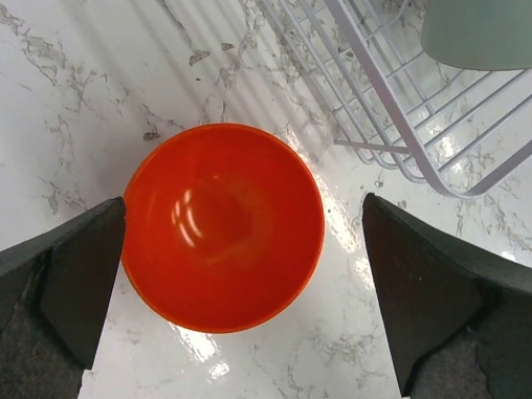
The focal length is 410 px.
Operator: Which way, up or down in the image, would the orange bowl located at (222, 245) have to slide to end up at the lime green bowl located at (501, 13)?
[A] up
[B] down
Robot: [A]
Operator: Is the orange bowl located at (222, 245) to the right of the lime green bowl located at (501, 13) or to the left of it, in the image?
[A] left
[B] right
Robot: [A]
